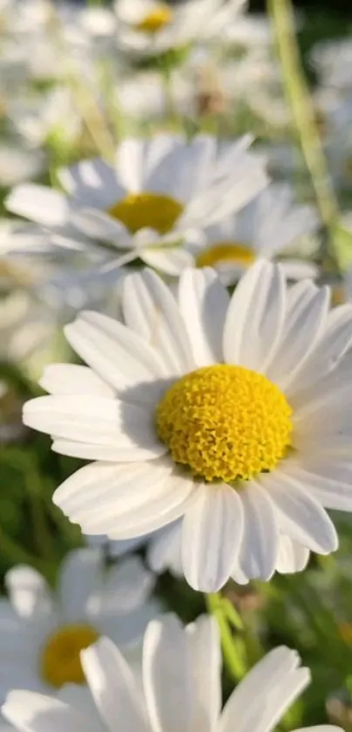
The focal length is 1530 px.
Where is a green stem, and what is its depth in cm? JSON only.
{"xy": [225, 637], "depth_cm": 19.2}
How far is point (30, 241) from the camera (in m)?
0.227
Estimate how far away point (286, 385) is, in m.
0.199
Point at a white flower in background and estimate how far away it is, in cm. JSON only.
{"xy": [146, 197], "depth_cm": 23.9}
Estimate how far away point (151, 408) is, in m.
0.200
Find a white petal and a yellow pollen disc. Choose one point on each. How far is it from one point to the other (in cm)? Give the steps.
White petal: pixel (125, 497), depth: about 18.2 cm
Yellow pollen disc: pixel (224, 423), depth: about 19.3 cm
Gap in the image plane: about 1.5 cm
Depth gap = 19.3 - 18.2 = 1.1 cm
Total distance = sqrt(gap in the image plane^2 + depth gap^2) = sqrt(1.5^2 + 1.1^2) = 1.9 cm
